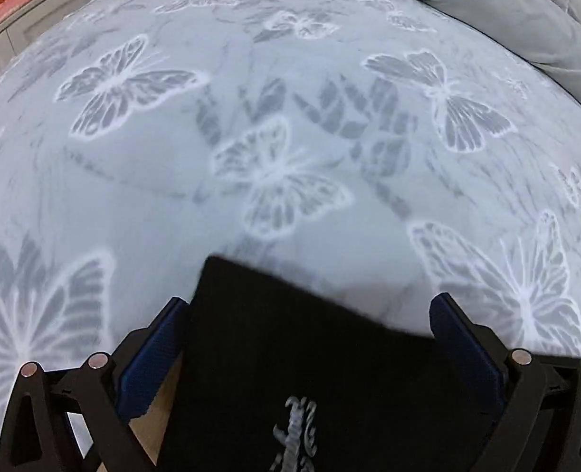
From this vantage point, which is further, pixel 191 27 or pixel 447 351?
pixel 191 27

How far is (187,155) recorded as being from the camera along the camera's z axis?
0.15m

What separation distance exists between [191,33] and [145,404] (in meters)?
0.27

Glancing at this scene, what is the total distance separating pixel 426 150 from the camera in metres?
0.17

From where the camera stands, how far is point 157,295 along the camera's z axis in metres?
0.12

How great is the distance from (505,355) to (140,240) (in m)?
0.15

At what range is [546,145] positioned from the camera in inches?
8.05

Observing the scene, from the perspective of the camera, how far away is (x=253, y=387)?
0.338ft

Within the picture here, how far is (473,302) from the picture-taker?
129mm

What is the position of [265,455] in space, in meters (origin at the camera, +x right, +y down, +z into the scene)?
(-0.011, 0.086, 0.091)

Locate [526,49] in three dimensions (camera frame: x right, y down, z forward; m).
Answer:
(0.423, -0.328, 0.313)

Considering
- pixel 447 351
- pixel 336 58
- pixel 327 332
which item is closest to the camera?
pixel 447 351

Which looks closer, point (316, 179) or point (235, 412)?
point (235, 412)

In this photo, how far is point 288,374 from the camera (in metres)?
0.11

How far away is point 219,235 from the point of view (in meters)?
0.13

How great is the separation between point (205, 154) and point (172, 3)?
262 millimetres

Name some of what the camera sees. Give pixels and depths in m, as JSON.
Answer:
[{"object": "bed", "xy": [263, 70], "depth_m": 0.187}, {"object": "black pants", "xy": [311, 354], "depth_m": 0.111}]

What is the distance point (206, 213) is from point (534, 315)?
0.645 feet
